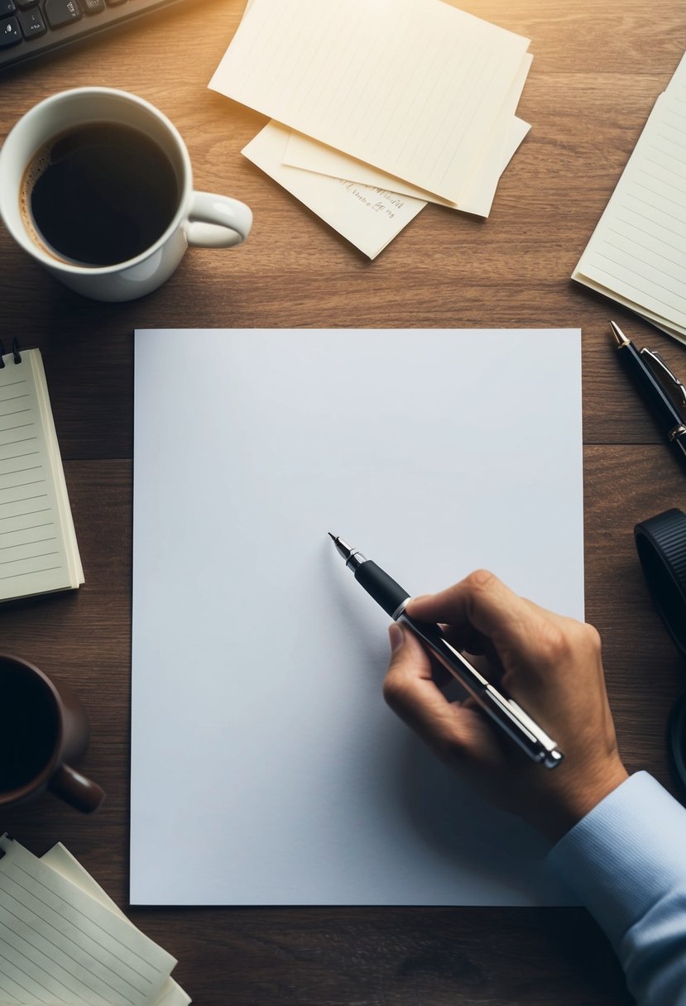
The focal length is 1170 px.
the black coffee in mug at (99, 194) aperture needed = 7.0 centimetres
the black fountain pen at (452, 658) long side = 14.3 centimetres
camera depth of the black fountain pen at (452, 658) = 51.8 centimetres
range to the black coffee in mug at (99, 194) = 52.3 centimetres
